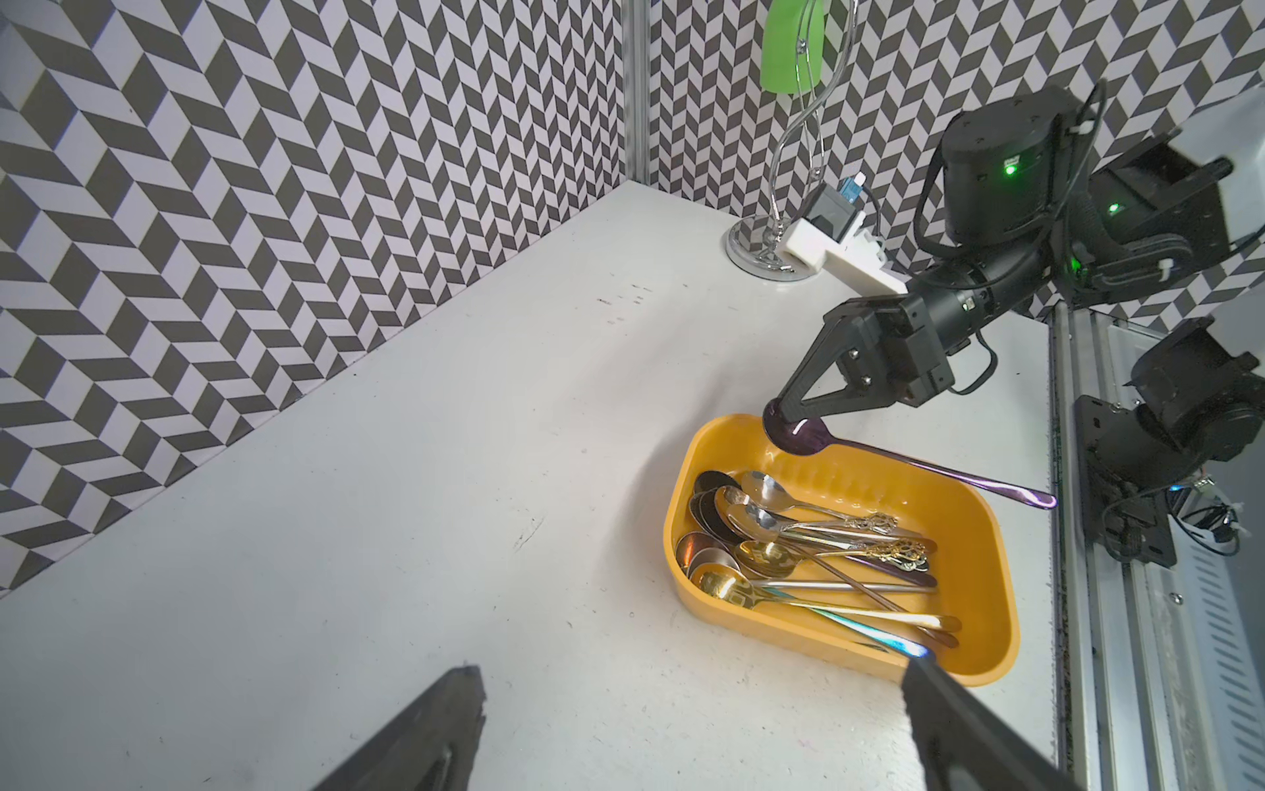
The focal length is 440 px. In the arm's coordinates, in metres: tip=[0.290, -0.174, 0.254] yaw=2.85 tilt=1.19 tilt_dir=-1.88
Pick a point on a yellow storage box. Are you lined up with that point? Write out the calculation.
Yellow storage box: pixel (979, 582)
Spot straight below the gripper: (648, 776)
Error right in the picture: about 0.239 m
Error up in the picture: about 0.104 m
Picture right, in the arm's axes = (cos(yaw), sin(yaw)) = (cos(2.85), sin(2.85)) = (-0.958, 0.287)
Picture up, in the arm's axes = (-sin(yaw), cos(yaw)) = (-0.287, -0.958)
Move = error right * picture right + error up * picture up = 0.239 * (-0.958, 0.287) + 0.104 * (-0.287, -0.958) = (-0.259, -0.031) m
New position = tip + move = (0.290, -0.174) + (-0.259, -0.031) = (0.031, -0.205) m
Length of the move = sqrt((-0.259)^2 + (-0.031)^2) = 0.261 m
Lined up (within 0.02 m)? 0.261 >= 0.02, so no
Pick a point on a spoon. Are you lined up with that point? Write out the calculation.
Spoon: pixel (924, 467)
Spot straight below the gripper: (648, 776)
Error right in the picture: about 0.219 m
Error up in the picture: about 0.184 m
Picture right, in the arm's axes = (cos(yaw), sin(yaw)) = (cos(2.85), sin(2.85)) = (-0.958, 0.287)
Picture up, in the arm's axes = (-sin(yaw), cos(yaw)) = (-0.287, -0.958)
Move = error right * picture right + error up * picture up = 0.219 * (-0.958, 0.287) + 0.184 * (-0.287, -0.958) = (-0.263, -0.113) m
New position = tip + move = (0.290, -0.174) + (-0.263, -0.113) = (0.027, -0.287) m
Length of the move = sqrt((-0.263)^2 + (-0.113)^2) = 0.286 m
Lined up (within 0.02 m)? 0.286 >= 0.02, so no
